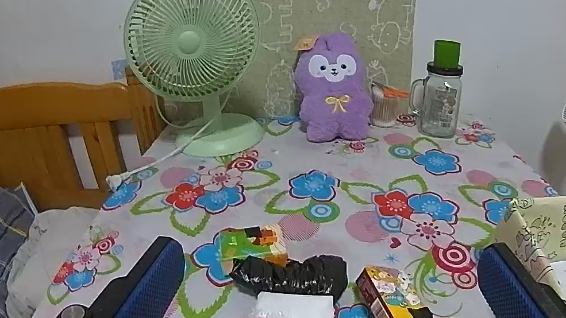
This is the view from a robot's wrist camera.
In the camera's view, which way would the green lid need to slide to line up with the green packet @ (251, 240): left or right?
left
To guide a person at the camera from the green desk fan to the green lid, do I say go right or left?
right
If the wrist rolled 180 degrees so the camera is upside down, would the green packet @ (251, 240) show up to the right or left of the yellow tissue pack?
right
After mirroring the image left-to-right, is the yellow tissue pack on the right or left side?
left
